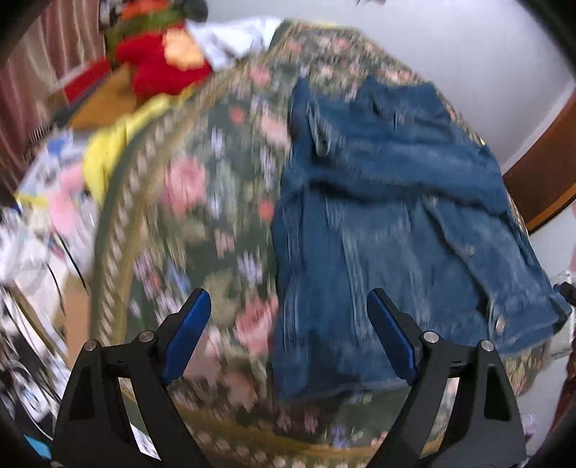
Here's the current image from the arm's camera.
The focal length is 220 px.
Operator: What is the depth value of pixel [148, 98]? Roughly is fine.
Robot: 0.30 meters
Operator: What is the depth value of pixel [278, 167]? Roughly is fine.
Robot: 0.25 meters
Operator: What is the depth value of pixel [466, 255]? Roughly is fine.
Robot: 0.20 meters
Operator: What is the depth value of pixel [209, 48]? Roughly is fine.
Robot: 0.36 meters
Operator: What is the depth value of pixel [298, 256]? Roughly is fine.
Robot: 0.21 meters
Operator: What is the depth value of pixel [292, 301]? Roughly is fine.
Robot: 0.18 meters
